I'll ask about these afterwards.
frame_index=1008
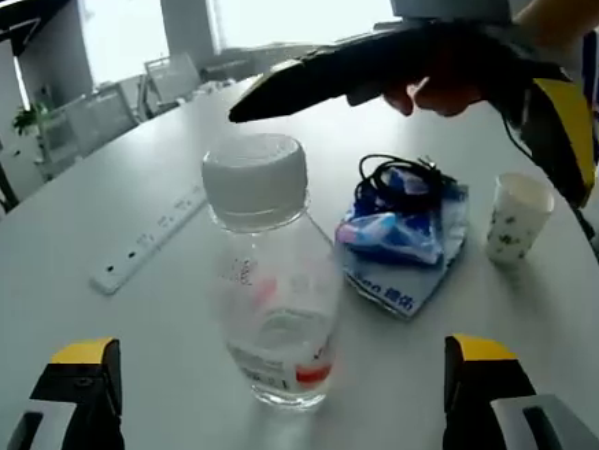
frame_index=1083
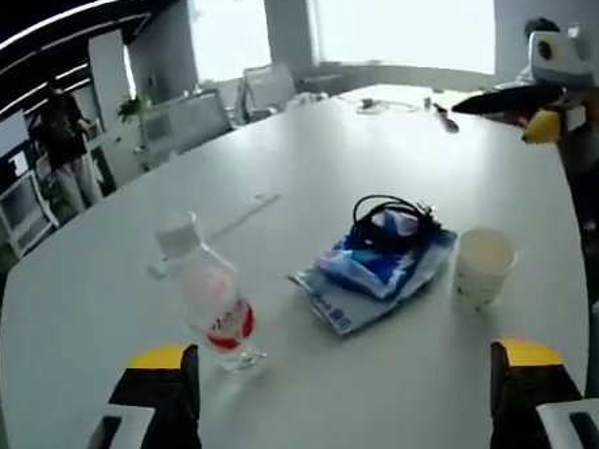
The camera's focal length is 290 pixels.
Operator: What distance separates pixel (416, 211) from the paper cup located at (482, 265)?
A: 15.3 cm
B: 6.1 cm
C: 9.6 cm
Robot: A
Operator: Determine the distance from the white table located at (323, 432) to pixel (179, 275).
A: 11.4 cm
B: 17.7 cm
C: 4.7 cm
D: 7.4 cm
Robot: B
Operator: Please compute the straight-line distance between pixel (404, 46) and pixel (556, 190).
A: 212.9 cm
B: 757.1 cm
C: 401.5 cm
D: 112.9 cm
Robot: A
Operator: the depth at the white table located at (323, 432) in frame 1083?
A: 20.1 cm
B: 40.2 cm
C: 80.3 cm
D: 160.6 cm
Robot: A
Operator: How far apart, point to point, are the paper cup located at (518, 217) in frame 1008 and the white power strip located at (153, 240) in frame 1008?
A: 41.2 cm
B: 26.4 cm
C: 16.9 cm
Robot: A
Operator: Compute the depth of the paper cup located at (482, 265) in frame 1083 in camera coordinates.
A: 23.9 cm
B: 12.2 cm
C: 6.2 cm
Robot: A
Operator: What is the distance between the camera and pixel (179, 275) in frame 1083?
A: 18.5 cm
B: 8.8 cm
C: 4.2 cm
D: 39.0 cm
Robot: A
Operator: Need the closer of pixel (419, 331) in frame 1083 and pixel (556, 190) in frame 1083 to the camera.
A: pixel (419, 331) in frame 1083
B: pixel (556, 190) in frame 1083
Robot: A
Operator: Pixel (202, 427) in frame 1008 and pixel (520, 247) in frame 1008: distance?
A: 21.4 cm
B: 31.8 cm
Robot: B
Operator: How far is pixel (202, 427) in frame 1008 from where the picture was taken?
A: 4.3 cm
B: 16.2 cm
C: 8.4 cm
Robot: B
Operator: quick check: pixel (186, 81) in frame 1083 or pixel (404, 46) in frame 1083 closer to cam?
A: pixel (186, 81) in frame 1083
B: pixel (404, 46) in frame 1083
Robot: B
